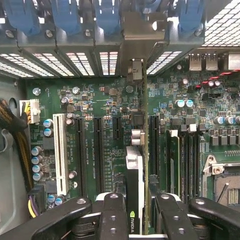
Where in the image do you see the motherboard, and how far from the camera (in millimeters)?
(89,95), 216 millimeters

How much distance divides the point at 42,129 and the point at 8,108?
0.222 feet

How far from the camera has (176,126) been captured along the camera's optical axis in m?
0.22

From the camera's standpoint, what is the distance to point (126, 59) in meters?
0.14

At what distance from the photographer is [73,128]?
0.707 ft

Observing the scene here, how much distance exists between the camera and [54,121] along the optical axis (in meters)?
0.20

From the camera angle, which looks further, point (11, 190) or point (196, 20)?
point (11, 190)

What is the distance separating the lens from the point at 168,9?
0.10 m

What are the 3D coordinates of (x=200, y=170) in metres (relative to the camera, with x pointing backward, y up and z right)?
(-0.225, -0.059, 0.093)

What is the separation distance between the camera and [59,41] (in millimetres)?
106

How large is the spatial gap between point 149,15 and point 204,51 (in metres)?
0.11

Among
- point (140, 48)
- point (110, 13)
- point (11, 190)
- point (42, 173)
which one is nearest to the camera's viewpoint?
point (110, 13)

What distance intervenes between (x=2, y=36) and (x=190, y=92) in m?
0.18

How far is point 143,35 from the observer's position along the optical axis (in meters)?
0.11

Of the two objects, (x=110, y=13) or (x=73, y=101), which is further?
(x=73, y=101)

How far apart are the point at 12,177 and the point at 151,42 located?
176 mm

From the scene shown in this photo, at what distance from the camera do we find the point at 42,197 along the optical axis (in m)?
0.21

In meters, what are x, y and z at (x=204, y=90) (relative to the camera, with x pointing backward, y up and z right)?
(-0.220, 0.033, 0.096)
